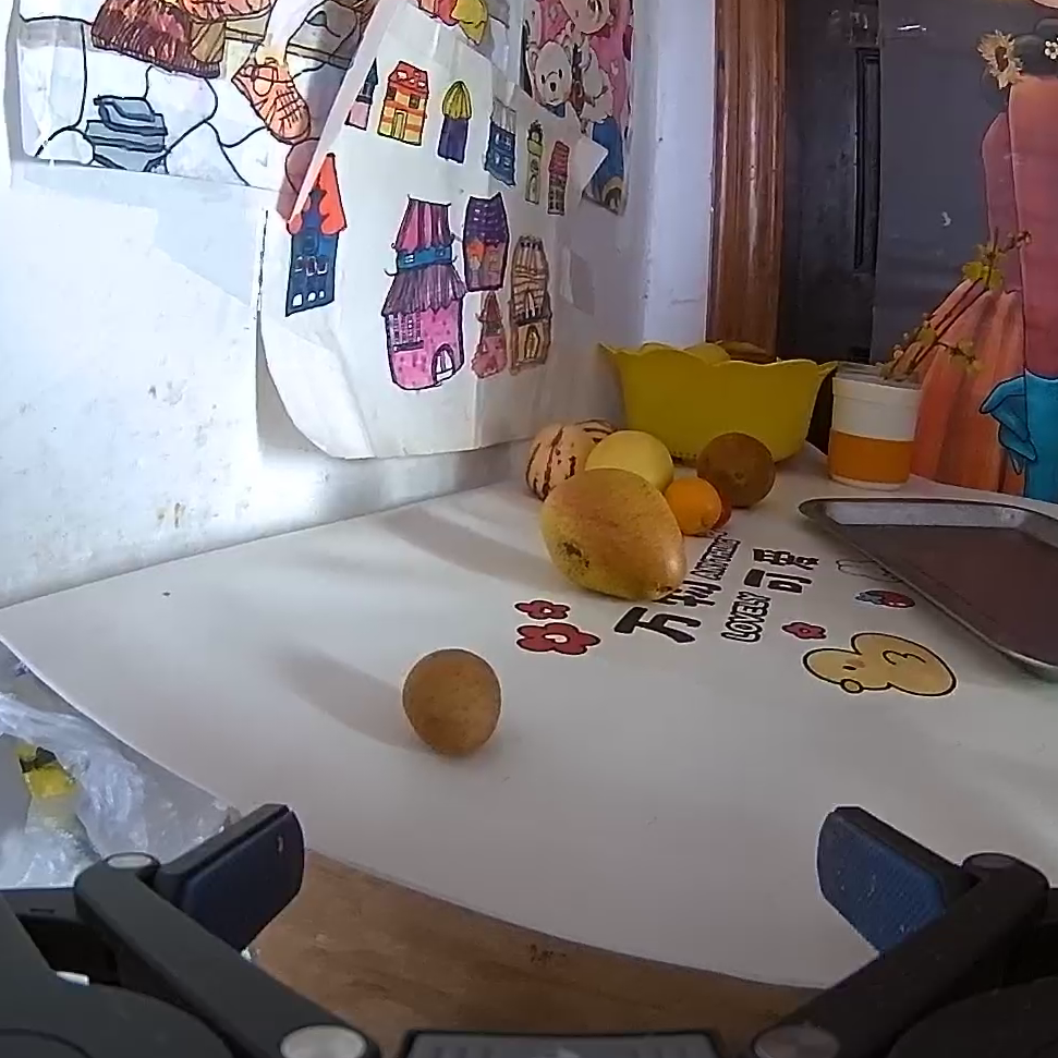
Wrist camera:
Q: Cutting a taut straight cable from the camera to each object, which object, the brown round fruit at (738, 463) or the big yellow fruit at (610, 533), gets the shorter cable?
A: the big yellow fruit
Q: If you swept your gaze across the photo from one side edge to the other, which edge, left or right, should you start from to reach the brown round fruit at (738, 463) as early as possible?
A: right
Q: Turning the picture 90 degrees anticlockwise into portrait, which half would hold the brown round fruit at (738, 463), the top or bottom?
A: top
